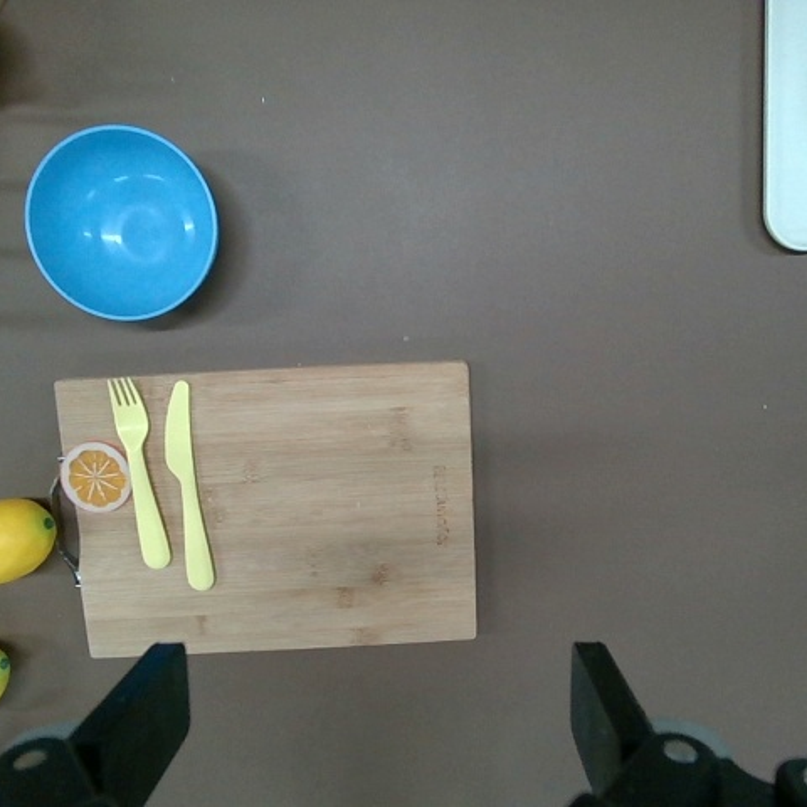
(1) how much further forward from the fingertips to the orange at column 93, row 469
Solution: 35.7 cm
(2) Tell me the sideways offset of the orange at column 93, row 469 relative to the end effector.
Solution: 25.5 cm to the left
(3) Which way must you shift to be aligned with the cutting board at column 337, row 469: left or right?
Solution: left
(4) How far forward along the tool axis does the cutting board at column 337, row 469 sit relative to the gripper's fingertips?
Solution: 36.6 cm
